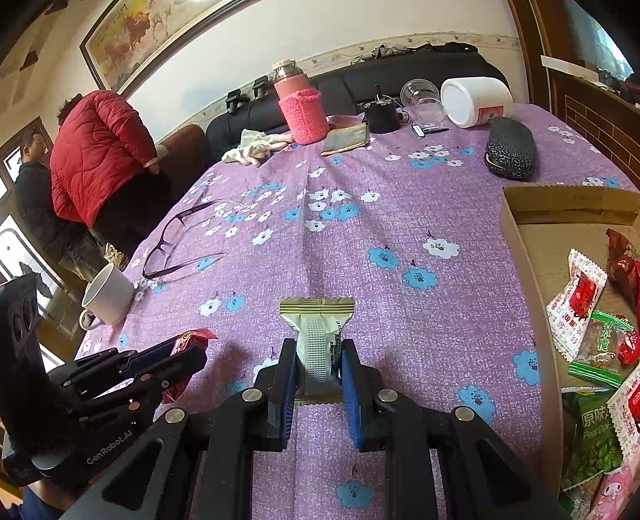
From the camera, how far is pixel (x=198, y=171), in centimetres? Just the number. 150.4
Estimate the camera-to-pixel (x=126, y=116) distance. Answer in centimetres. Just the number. 58.8
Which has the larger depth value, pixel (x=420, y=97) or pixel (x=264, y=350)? pixel (x=420, y=97)
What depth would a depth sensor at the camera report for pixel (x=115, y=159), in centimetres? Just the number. 61.7
